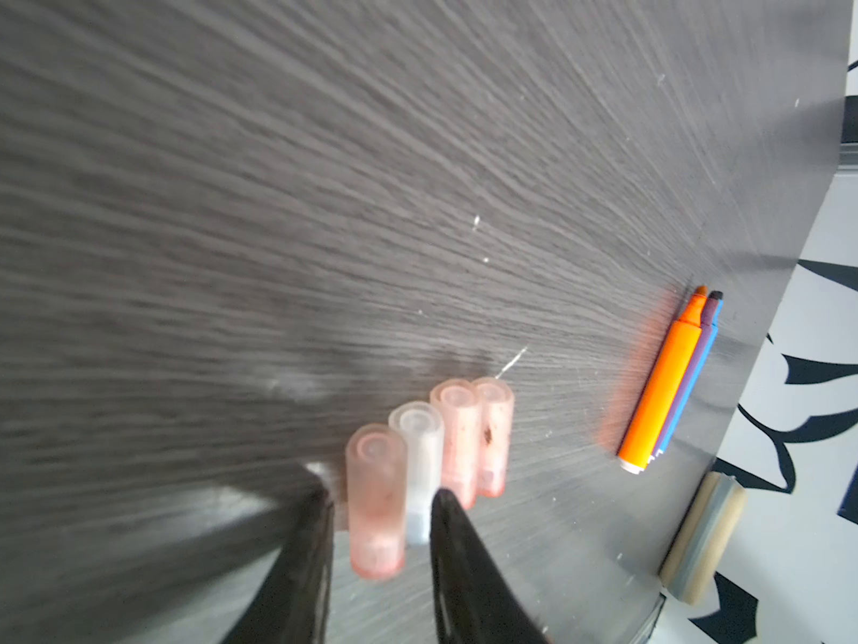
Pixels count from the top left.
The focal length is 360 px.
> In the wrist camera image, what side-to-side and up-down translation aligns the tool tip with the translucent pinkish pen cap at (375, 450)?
0.0 cm left; 1.8 cm up
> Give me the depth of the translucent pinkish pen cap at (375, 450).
approximately 8.9 cm
